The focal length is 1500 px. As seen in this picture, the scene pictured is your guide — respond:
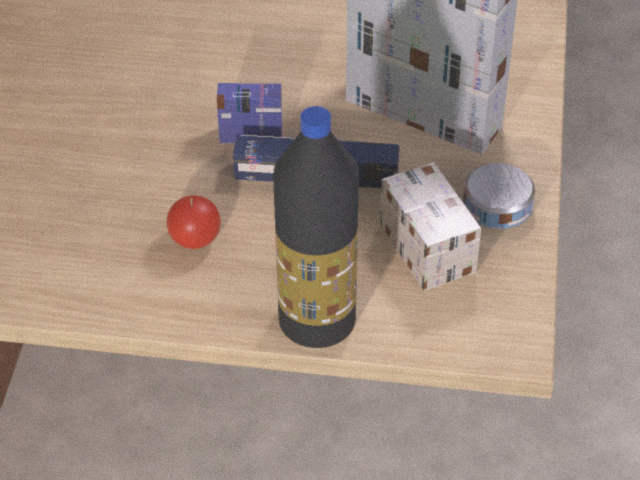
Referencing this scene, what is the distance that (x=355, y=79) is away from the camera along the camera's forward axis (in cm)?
191.0

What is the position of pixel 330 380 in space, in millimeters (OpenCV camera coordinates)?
(18, 246, 2622)

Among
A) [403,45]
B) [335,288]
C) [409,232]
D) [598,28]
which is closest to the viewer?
[335,288]

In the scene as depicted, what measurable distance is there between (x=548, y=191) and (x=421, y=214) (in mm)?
213

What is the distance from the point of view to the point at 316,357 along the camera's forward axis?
1.661 metres

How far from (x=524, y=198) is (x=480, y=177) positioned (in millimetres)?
61

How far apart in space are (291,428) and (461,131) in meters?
0.854

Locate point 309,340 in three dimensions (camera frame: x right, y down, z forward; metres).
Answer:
(-0.012, 0.112, 1.661)

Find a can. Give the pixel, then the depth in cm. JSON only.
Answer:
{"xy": [499, 195], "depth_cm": 178.1}

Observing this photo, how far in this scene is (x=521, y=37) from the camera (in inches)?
79.98

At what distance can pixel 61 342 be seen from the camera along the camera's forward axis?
1.701 metres

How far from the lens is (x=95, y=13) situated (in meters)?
2.070

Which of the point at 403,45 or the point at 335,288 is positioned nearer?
the point at 335,288

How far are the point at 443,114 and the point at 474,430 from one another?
2.765ft

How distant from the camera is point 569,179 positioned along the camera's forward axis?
2955mm

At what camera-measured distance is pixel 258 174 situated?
1.839 meters

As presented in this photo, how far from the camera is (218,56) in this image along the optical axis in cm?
200.7

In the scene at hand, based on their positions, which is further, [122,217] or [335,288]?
[122,217]
